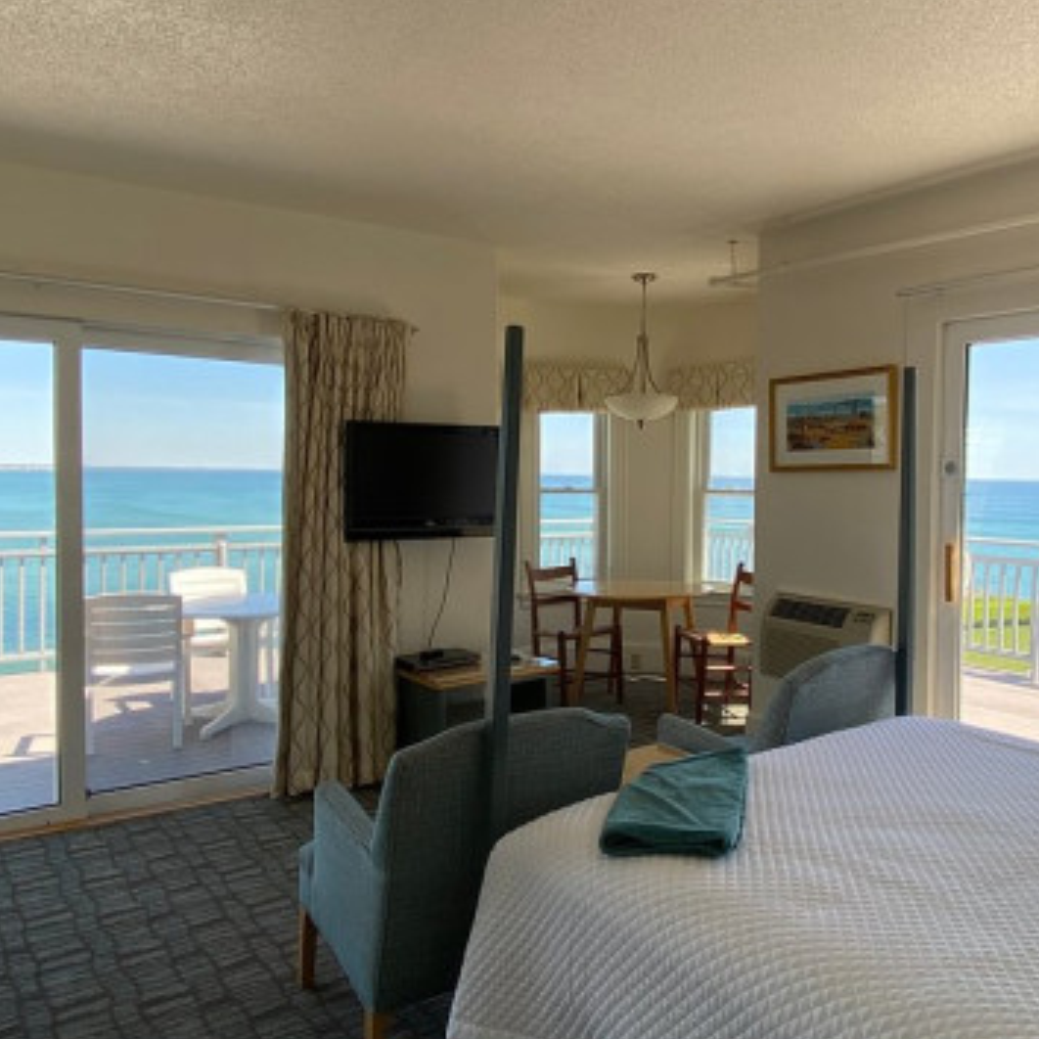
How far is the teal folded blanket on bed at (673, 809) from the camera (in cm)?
189.5
